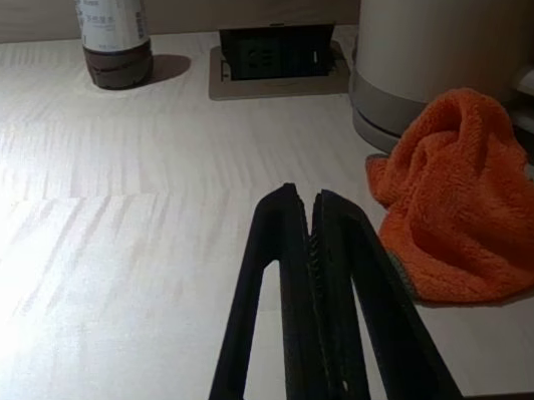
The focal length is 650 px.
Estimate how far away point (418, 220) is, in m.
0.38
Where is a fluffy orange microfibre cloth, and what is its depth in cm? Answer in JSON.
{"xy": [481, 230], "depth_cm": 36.5}
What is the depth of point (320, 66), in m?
0.63
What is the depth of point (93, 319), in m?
0.38
